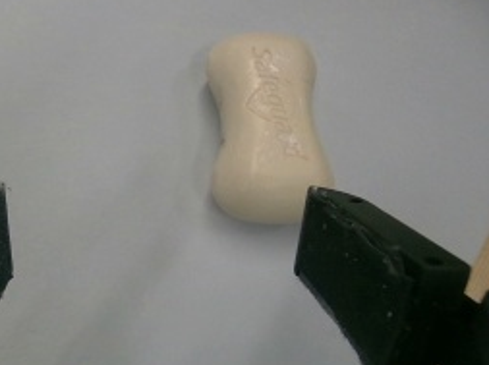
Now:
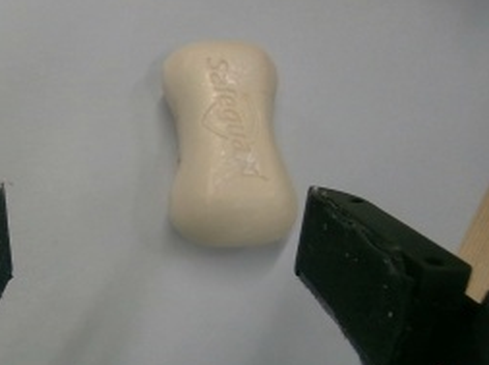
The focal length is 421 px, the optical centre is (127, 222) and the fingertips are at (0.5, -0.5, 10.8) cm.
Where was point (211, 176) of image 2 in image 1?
[255, 154]
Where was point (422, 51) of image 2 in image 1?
[451, 51]
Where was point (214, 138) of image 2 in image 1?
[257, 120]
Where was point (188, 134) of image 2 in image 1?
[232, 116]
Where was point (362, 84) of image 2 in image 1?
[394, 80]
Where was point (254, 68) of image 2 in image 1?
[296, 57]
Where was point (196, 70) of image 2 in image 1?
[241, 58]
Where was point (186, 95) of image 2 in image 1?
[231, 81]
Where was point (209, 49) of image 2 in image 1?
[254, 39]
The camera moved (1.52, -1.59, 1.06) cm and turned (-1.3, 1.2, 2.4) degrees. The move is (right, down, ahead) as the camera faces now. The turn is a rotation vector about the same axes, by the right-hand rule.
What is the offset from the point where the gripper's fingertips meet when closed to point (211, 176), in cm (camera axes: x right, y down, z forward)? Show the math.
Same point in image 1: (255, 154)
Lens distortion: small
With the camera's turn undone = (255, 154) rotated by (1.3, -1.2, -2.4) degrees = (243, 139)
Shift in y = 139 - 176 = -37 px
Pixels from centre = 139 - 222 = -83 px
Depth = (focal length * move down - pixels from centre * move ahead) / shift = (421 * (-1.59) - (-83) * 1.06) / (-37) = (-669.39 - (-87.98)) / (-37) = -581.41 / (-37) = 15.7 cm
Right of the camera = (x - centre x) * depth / focal length = (211 - 127) * 15.7 / 421 = 3.1 cm
Down from the camera = (y - centre y) * depth / focal length = (176 - 222) * 15.7 / 421 = -1.7 cm
From the fingertips = (right, down, depth) - fingertips = (3.1, -1.7, 15.7) - (0.5, -0.5, 10.8) = (2.6, -1.2, 4.9) cm
Between the fingers? no
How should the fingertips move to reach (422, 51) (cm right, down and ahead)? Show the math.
Same point in image 1: (451, 51)
Lens distortion: small
With the camera's turn undone = (451, 51) rotated by (1.3, -1.2, -2.4) degrees = (433, 29)
Shift in y = 29 - 51 = -22 px
Pixels from centre = 29 - 222 = -193 px
Depth = (focal length * move down - pixels from centre * move ahead) / shift = (421 * (-1.59) - (-193) * 1.06) / (-22) = (-669.39 - (-204.58)) / (-22) = -464.81 / (-22) = 21.1 cm
Right of the camera ≈ 14.9 cm
Down from the camera ≈ -8.7 cm
From the fingertips = (right, down, depth) - fingertips = (14.9, -8.7, 21.1) - (0.5, -0.5, 10.8) = (14.4, -8.2, 10.3) cm
Between the fingers? no
